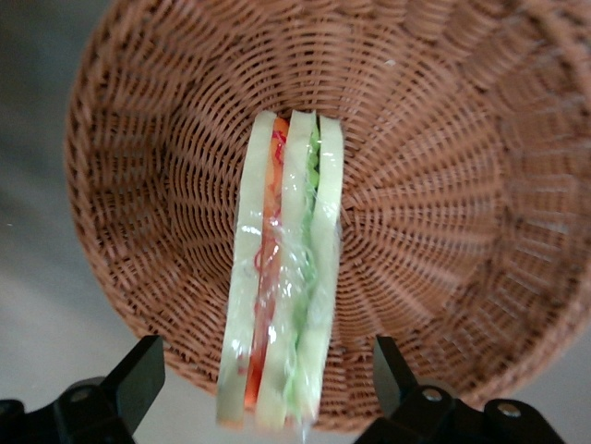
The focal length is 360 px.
Input: Work out how much the end effector should move sideways and vertically to point at the basket seen at <443, 185>. Reply in plain English.
Output: You point straight at the basket seen at <443, 185> after moving 97 mm right and 68 mm up.
Input: Work out how much the end effector should move sideways and vertically to point at the sandwich seen at <283, 269>. Reply in plain English.
Output: You point straight at the sandwich seen at <283, 269> after moving 6 mm right and 33 mm up.
Input: how far forward must the claw go to be level with the basket seen at <443, 185>
Reply in plain English.
Output: The fingertips would come level with the basket seen at <443, 185> after a forward move of 54 mm.
